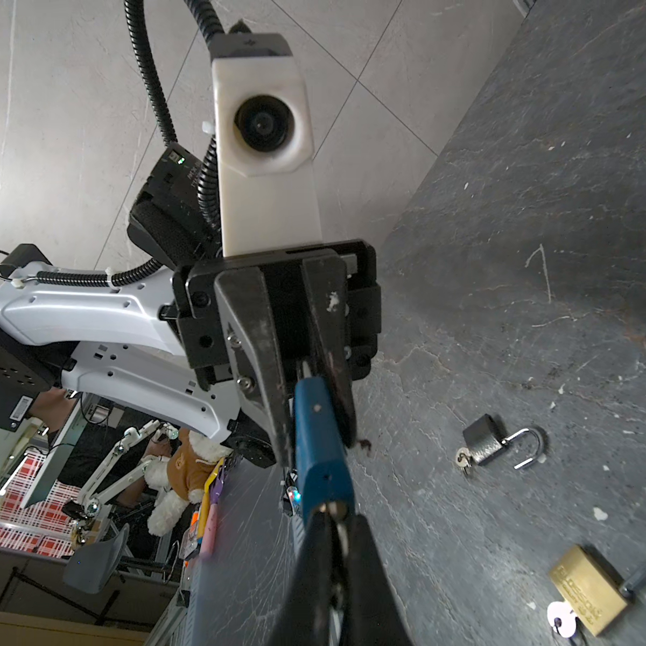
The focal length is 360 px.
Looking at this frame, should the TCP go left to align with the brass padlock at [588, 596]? No.
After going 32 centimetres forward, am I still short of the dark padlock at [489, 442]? No.
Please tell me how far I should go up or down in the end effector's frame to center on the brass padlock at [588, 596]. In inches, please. Move 5.4 inches down.
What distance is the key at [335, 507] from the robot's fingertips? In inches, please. roughly 0.5 inches
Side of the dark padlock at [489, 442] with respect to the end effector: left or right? Hmm, right.
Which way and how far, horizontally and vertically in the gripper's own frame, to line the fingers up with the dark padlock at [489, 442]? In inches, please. The gripper should go 5.0 inches right and 5.1 inches down.
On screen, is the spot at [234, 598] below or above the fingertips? In the image, the spot at [234, 598] is below the fingertips.
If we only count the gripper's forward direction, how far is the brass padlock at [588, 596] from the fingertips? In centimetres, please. The brass padlock at [588, 596]: 5.6 centimetres.
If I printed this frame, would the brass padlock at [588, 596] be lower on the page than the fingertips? Yes.
